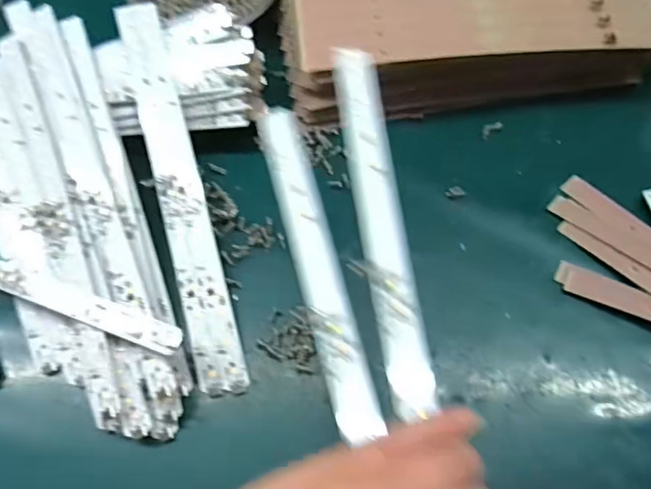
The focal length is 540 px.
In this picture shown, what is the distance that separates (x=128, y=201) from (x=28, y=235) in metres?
0.074

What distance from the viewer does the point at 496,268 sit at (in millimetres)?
379

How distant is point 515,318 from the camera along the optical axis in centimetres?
36.5

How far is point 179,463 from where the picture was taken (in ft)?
1.103

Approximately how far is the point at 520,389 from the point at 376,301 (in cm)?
15.2

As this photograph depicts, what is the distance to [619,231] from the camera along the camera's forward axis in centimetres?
38.3

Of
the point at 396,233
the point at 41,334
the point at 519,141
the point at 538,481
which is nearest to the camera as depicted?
the point at 396,233

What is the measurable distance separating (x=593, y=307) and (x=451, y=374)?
0.366 ft

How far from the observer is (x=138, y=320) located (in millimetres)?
338

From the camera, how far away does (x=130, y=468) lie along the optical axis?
0.335 m

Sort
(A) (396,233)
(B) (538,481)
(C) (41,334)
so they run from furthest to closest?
(C) (41,334), (B) (538,481), (A) (396,233)

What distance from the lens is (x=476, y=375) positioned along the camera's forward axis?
35.0cm

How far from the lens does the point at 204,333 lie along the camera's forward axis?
36.2cm

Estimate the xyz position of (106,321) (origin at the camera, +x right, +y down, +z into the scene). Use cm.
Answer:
(-13.7, 4.9, 34.2)

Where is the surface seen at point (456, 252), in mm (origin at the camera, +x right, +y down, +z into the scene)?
(95, 6, 385)

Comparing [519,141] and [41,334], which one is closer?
[41,334]

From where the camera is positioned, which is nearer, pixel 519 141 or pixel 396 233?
pixel 396 233

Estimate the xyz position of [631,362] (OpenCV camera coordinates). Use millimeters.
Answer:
(206, 79, 348)

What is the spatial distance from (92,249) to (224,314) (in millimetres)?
98

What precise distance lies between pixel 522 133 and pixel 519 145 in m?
0.013

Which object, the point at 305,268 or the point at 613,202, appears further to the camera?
the point at 613,202

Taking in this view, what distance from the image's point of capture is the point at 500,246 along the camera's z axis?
1.270ft

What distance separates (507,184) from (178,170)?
9.58 inches
